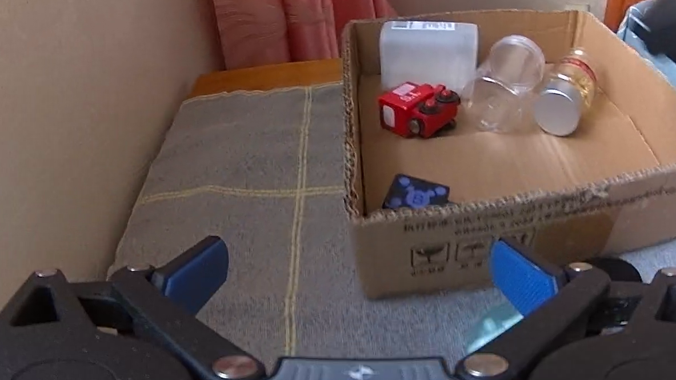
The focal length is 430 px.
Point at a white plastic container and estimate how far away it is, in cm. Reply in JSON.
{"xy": [417, 51], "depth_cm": 35.5}
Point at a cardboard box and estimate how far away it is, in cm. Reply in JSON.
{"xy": [646, 136], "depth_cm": 30.4}
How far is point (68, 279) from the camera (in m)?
0.23
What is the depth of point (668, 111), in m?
0.27
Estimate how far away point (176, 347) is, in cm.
6.3
